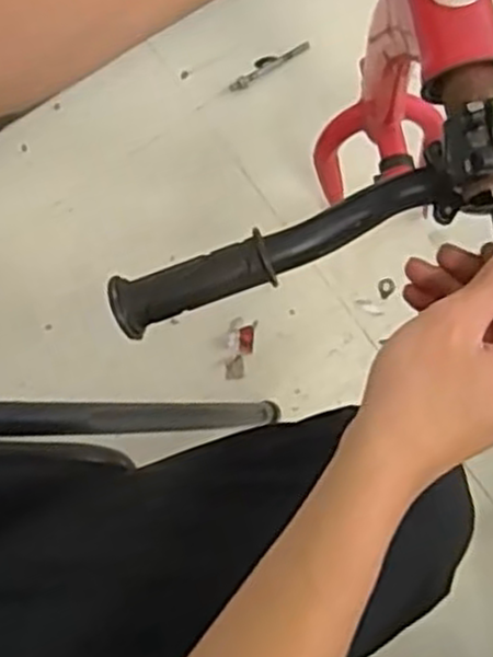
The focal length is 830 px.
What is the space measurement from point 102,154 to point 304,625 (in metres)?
0.78

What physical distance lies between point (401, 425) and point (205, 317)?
61.7cm

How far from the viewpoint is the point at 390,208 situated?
1.462ft

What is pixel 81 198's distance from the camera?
99.0 cm

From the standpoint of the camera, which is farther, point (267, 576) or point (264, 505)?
point (264, 505)

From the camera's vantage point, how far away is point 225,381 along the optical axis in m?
0.94

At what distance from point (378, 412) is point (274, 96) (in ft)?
2.35

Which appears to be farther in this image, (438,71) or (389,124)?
(389,124)

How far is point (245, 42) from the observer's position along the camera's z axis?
3.287 ft

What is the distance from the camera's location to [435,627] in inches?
34.89

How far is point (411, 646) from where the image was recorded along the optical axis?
885mm

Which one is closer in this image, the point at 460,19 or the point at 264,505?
the point at 460,19

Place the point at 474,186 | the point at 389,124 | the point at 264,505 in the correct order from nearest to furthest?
the point at 474,186, the point at 264,505, the point at 389,124

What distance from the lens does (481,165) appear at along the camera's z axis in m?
0.37

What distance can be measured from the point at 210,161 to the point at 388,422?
695 mm

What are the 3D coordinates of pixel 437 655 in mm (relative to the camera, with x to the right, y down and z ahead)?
(202, 342, 882)

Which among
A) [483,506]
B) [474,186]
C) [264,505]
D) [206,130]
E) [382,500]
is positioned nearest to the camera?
[382,500]

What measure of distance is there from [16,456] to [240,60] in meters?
0.64

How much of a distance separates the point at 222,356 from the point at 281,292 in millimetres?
97

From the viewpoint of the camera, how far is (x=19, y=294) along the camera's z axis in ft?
3.20

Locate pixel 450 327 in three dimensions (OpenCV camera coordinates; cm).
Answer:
(8.8, 0.0, 35.1)

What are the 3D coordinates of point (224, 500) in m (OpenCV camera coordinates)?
(-0.011, 0.089, 0.441)

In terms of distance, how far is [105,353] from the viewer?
3.155 feet
